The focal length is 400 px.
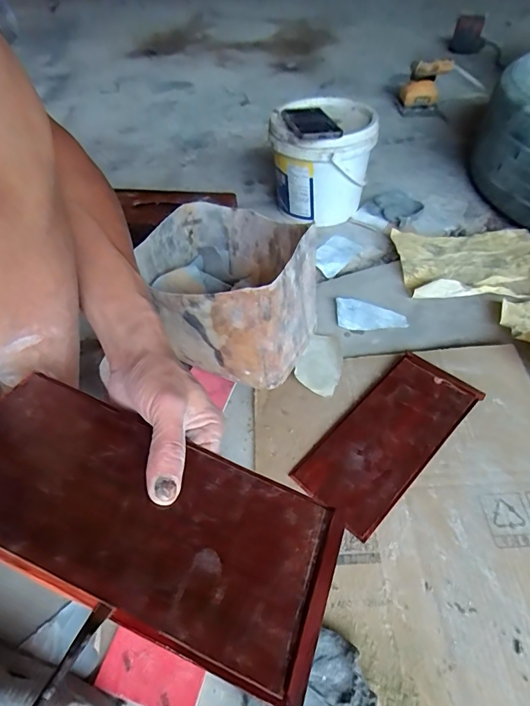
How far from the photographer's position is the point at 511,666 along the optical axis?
0.37 m

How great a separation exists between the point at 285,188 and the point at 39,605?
0.76m

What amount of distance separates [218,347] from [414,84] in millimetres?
1041

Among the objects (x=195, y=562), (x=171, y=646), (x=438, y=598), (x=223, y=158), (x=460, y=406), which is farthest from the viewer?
(x=223, y=158)

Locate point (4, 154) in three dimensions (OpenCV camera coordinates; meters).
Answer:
(-0.138, -0.105, 0.214)

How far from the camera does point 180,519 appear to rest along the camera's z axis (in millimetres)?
260

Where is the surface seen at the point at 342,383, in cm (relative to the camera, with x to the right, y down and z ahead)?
(11.1, 4.3, 58.1)

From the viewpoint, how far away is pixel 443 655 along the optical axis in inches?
15.06

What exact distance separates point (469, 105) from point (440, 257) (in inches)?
25.03

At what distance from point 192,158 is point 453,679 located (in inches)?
44.11

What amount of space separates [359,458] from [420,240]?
0.47 m

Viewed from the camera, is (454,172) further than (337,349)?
Yes

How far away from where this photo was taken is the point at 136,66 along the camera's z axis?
162.7 centimetres

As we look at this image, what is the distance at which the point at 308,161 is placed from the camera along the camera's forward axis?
0.72 meters

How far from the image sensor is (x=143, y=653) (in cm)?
39.8

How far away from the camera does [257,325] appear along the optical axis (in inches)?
18.49

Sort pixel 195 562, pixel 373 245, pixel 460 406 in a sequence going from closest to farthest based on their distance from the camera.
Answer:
pixel 195 562, pixel 460 406, pixel 373 245

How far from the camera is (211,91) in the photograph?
1.40 meters

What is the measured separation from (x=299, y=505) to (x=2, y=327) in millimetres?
248

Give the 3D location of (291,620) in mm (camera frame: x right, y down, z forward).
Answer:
(15, 154, 233)

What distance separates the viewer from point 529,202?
0.73 metres

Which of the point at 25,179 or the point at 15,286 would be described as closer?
the point at 25,179
